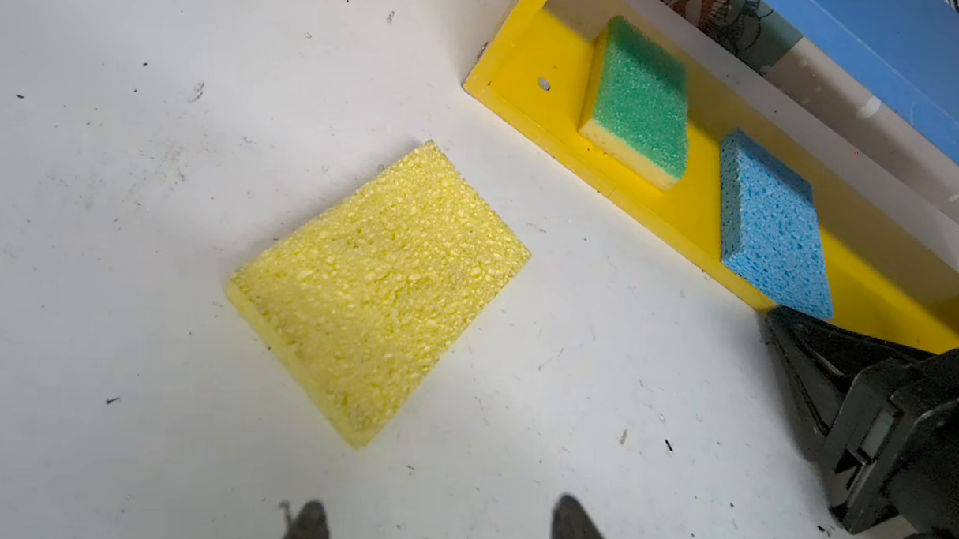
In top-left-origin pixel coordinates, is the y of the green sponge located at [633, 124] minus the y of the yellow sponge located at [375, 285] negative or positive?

negative

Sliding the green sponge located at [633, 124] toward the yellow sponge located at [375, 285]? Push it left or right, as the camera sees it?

left

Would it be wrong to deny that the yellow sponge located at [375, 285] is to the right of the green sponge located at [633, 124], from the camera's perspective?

no

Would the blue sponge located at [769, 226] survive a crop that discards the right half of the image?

no

